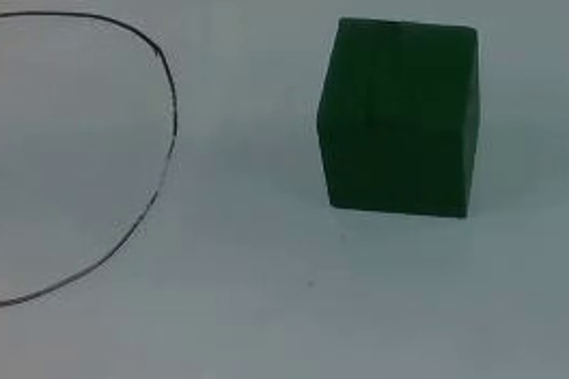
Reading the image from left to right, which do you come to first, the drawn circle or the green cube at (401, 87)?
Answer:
the drawn circle
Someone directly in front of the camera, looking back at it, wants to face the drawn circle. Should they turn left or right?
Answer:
right
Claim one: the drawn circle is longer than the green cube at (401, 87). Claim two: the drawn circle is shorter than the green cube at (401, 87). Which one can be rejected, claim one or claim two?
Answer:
claim two
